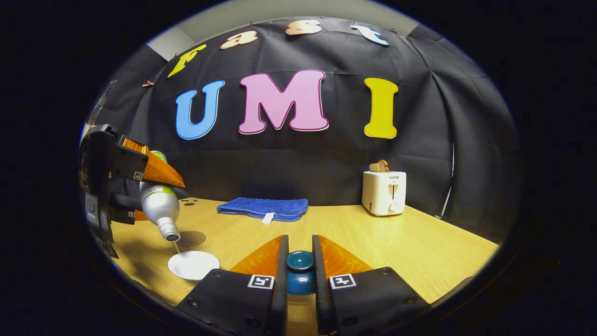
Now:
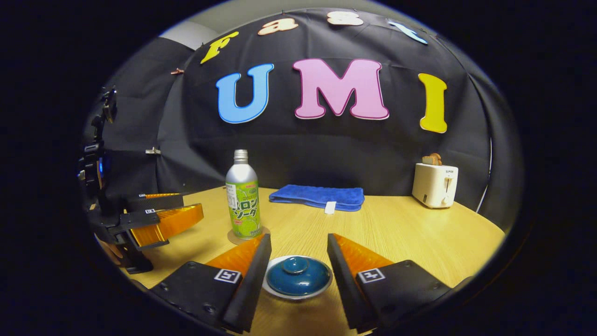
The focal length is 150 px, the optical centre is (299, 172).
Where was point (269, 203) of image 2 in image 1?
[216, 214]
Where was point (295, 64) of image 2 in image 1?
[242, 80]
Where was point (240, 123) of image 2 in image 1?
[193, 139]
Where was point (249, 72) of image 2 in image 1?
[203, 89]
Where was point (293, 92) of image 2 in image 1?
[238, 108]
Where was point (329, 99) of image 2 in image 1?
[270, 113]
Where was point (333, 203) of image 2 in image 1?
[271, 214]
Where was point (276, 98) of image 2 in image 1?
[223, 115]
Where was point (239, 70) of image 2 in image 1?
[196, 87]
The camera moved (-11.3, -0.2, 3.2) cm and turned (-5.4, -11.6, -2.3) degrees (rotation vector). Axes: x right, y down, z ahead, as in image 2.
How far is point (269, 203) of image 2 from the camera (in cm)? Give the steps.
Match in image 1: (216, 214)
Lens distortion: too large to triangulate
Depth by eye ≈ 55.9 cm
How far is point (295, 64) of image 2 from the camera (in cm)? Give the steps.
Match in image 1: (242, 80)
Lens distortion: too large to triangulate
Depth by eye ≈ 49.3 cm
